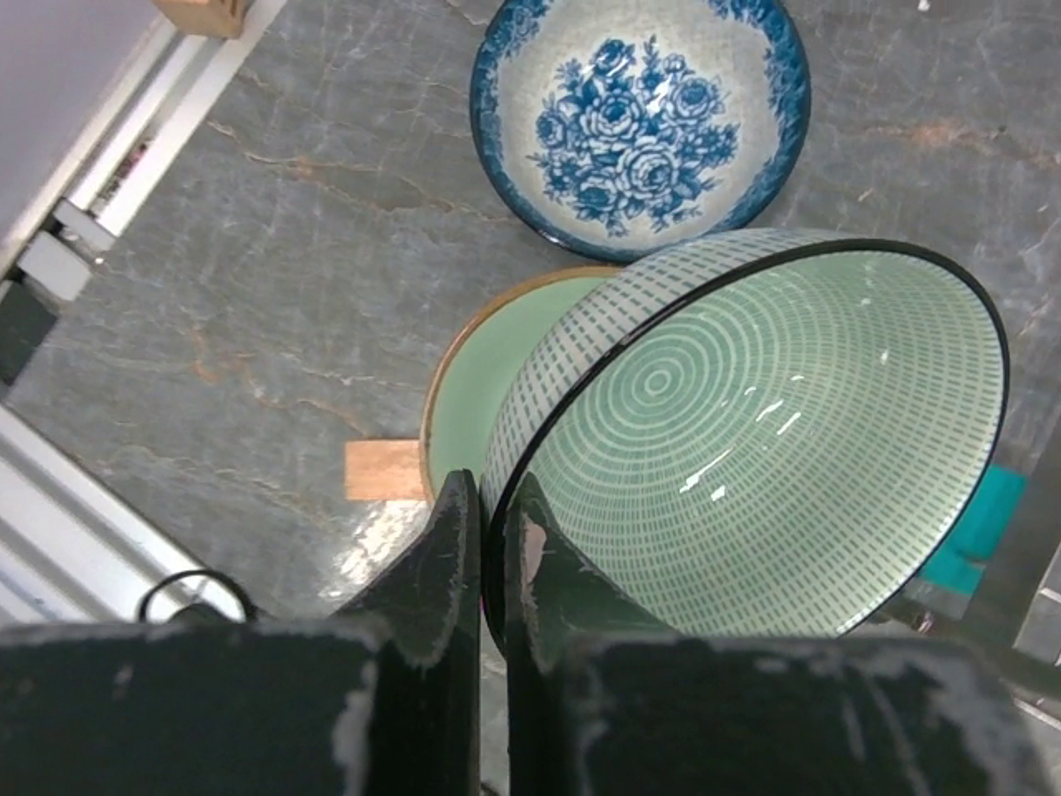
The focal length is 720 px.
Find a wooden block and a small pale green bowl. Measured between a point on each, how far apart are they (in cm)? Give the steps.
Wooden block: at (378, 460), depth ~ 28.4 cm
Small pale green bowl: at (496, 340), depth ~ 25.2 cm
Gap across the image ~ 6.5 cm
Depth gap = 28.4 - 25.2 = 3.2 cm
Distance = sqrt(gap across the image**2 + depth gap**2) = sqrt(6.5**2 + 3.2**2) = 7.2 cm
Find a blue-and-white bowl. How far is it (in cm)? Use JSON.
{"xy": [642, 98], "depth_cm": 29.6}
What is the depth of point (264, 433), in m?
0.314
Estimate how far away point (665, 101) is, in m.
0.294
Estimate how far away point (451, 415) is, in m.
0.252
